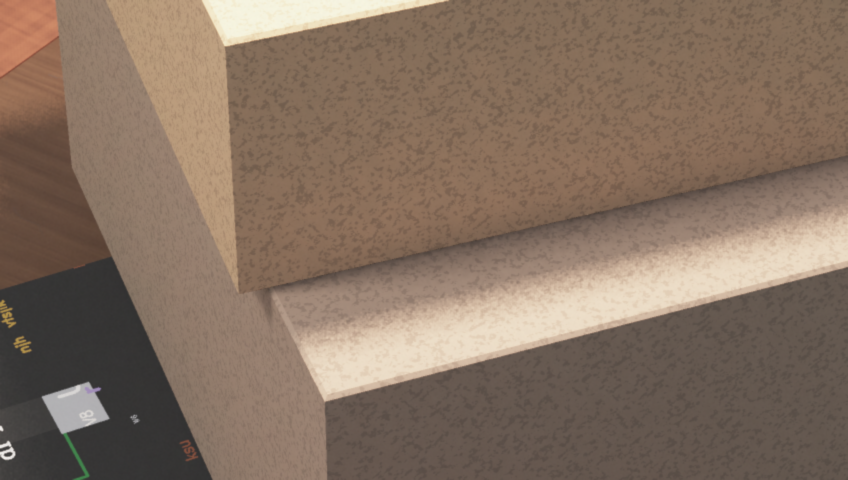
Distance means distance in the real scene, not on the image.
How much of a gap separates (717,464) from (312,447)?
8.3 cm

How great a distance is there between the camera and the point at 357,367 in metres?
0.528

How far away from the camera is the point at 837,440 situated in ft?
1.903

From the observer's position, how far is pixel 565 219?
21.94 inches

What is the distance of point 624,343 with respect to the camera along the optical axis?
54.1 centimetres

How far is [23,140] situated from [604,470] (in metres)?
0.244

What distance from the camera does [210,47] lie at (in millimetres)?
517

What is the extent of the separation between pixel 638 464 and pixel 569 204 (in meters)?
0.052

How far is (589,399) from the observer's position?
1.794 feet

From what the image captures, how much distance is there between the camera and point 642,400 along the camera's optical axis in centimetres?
55.2

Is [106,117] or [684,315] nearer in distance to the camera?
[684,315]

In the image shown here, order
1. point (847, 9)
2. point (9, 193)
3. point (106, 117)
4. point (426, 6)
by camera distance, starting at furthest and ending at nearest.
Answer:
point (9, 193)
point (106, 117)
point (847, 9)
point (426, 6)

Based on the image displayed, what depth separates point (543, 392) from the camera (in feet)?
1.775

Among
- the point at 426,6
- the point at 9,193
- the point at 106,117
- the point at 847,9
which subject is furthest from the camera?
the point at 9,193

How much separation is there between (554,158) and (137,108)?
0.116 metres

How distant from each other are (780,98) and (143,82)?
0.417 feet

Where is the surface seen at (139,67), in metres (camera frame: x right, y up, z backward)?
(-0.057, 0.034, -0.590)

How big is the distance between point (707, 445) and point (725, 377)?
0.056ft

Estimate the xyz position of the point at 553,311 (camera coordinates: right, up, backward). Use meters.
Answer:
(0.024, -0.013, -0.539)

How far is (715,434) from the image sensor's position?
566 millimetres

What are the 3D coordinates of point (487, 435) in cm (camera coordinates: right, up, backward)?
(1.2, -3.6, -54.3)
